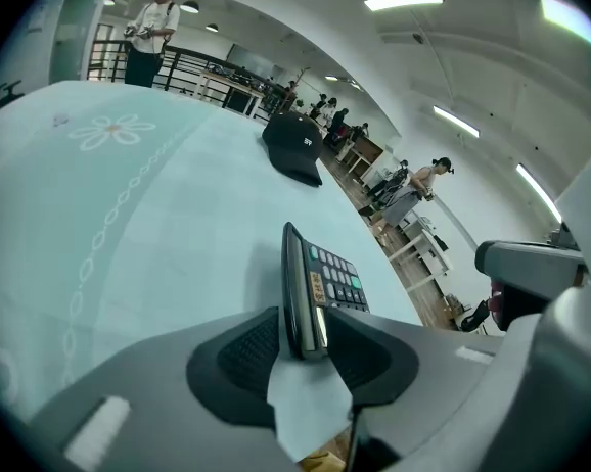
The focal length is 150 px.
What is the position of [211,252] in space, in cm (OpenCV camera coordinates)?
(-8.2, 1.7, 14.0)

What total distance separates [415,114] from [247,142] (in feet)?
18.371

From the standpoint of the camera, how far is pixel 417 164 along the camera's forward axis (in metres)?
3.457

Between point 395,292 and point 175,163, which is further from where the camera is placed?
point 395,292

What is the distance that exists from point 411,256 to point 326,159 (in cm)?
336.0

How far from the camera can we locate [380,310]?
0.716 feet

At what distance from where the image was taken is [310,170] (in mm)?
364

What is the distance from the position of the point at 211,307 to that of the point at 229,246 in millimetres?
65

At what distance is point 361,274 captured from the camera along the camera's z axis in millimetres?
252

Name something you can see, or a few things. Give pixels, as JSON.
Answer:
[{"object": "calculator", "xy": [306, 292]}]

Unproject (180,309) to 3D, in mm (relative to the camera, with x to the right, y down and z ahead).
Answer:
(-88, 55, 96)

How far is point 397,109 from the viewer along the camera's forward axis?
297.6 centimetres

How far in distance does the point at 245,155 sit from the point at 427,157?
519.7cm

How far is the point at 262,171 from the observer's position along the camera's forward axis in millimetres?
292

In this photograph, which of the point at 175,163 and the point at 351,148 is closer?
the point at 175,163

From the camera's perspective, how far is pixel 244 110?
8.494 ft

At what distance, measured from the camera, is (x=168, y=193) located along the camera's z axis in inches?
5.82

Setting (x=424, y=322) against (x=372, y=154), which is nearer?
(x=424, y=322)
